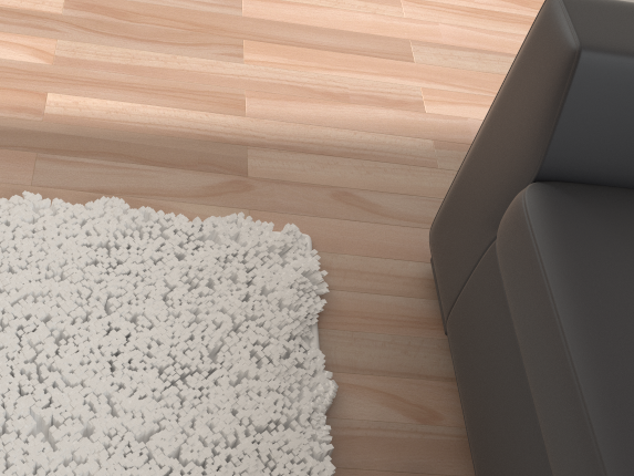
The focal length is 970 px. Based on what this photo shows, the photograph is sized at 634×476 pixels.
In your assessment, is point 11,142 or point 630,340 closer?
point 630,340

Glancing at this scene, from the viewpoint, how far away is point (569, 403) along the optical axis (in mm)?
1245

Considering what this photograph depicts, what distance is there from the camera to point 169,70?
208cm

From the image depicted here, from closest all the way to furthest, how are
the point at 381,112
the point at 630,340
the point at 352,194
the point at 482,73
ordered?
the point at 630,340 → the point at 352,194 → the point at 381,112 → the point at 482,73

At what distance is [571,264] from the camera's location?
1341 millimetres

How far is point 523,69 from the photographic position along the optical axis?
1.49m

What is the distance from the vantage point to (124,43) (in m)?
2.10

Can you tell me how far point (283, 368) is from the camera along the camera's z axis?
1646 mm

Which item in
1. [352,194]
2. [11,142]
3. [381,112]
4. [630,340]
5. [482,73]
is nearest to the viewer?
[630,340]

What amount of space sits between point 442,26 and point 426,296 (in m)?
0.85

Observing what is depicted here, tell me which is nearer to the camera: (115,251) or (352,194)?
(115,251)

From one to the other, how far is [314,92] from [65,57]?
0.55m

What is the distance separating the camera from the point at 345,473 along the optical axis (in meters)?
1.60

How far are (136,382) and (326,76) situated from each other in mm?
918

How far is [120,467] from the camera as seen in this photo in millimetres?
1465

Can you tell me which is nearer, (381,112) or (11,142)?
(11,142)

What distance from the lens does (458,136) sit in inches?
85.5

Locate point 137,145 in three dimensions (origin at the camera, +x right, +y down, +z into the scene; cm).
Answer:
(-36, -18, 192)

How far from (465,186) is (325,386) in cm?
41

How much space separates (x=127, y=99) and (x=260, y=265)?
19.6 inches

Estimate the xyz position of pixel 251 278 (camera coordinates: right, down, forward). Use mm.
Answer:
(-116, 70, 1746)

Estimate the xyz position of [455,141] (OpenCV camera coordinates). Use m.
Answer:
(0.30, -0.21, 2.16)

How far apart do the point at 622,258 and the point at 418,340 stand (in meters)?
0.51
